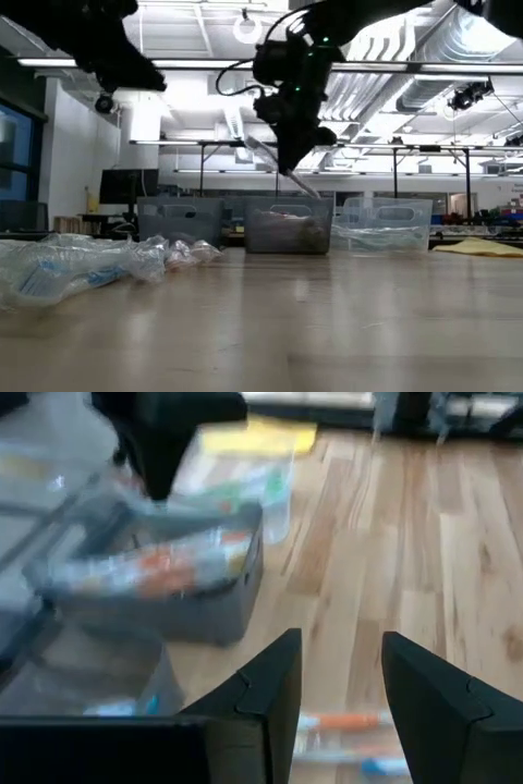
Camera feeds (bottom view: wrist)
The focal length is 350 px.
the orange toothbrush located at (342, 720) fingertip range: 20.4 cm.
